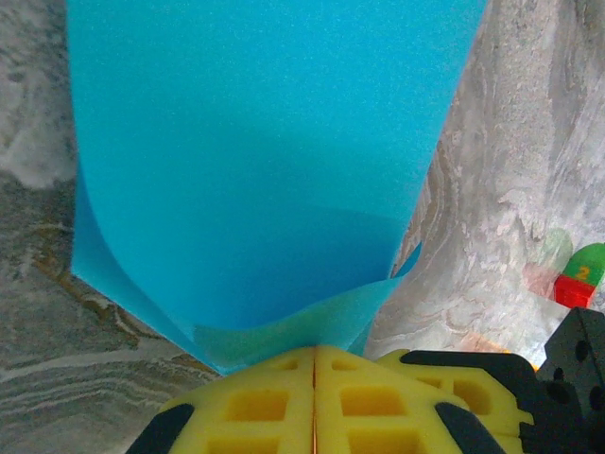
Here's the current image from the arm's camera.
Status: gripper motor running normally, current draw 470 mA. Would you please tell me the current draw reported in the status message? The reported current draw is 470 mA.
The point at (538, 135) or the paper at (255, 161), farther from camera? the point at (538, 135)
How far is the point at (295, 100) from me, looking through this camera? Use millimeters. approximately 76mm
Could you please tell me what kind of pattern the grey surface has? Marble-like swirls and veins
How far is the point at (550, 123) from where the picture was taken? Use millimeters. approximately 198mm
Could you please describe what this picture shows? Yellow gripper fingers are at the edge of a blue sheet with a curled end, above a grey marbled surface, with a green and red object off to the right.
